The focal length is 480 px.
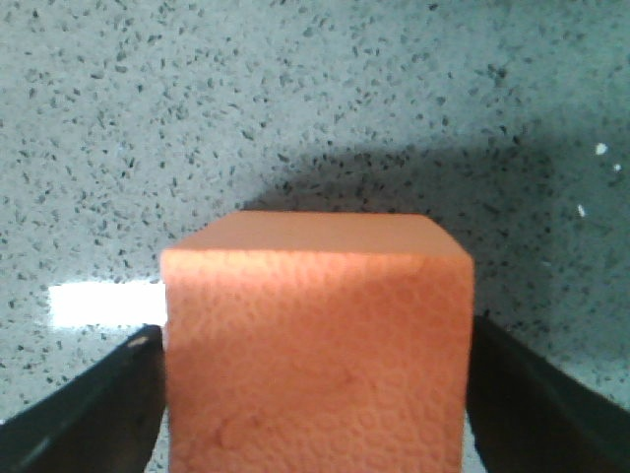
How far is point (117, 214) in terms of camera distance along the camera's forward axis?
0.16 meters

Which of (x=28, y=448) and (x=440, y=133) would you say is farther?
(x=440, y=133)

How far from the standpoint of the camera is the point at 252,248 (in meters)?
0.09

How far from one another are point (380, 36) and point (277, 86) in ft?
0.11

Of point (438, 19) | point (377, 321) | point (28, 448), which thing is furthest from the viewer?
point (438, 19)

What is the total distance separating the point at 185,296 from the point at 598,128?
127mm

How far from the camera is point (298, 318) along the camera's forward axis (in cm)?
9.4

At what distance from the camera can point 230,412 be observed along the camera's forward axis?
0.10m

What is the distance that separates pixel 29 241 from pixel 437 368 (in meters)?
0.14

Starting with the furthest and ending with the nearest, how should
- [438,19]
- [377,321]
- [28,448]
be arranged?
[438,19], [377,321], [28,448]

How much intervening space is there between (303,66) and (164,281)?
0.08 metres

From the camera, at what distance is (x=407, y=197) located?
0.494 ft

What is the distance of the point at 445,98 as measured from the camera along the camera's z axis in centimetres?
14.6

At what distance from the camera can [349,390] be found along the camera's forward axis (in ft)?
0.31

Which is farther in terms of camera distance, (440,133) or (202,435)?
(440,133)

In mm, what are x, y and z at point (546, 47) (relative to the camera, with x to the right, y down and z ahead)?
(68, -52, 143)

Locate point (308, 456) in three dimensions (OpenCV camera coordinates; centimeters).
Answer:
(-0.1, 4.6, 9.7)

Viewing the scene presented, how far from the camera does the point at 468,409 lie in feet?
0.36

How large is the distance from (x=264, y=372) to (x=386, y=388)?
24 mm

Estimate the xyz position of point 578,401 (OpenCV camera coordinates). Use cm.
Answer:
(4.2, 2.8, 7.7)

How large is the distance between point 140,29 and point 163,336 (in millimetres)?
101

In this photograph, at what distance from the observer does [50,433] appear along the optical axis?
2.79 inches

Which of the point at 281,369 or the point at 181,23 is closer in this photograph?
the point at 281,369
